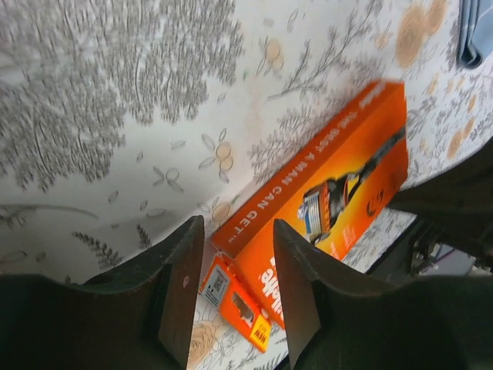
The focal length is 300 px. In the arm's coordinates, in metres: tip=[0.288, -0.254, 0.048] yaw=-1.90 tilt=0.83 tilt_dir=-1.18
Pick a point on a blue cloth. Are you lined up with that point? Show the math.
Blue cloth: at (476, 19)
Spot straight below the gripper: (206, 205)
Gap right in the image ≈ 0.303 m
Gap up in the image ≈ 0.121 m
Image right, in the arm's axes = (cos(yaw), sin(yaw)) = (cos(-1.90), sin(-1.90)) = (-0.323, -0.946)
Image up, in the arm's axes = (-sin(yaw), cos(yaw)) = (0.946, -0.323)
Move = gap right * image right + gap up * image up = 0.303 * (-0.323, -0.946) + 0.121 * (0.946, -0.323) = (0.017, -0.326) m
Target = tip + move = (0.288, -0.254) + (0.017, -0.326) = (0.305, -0.580) m
Length of the move = sqrt(0.017^2 + (-0.326)^2) = 0.326 m
Lined up (within 0.02 m)? 0.326 >= 0.02, so no
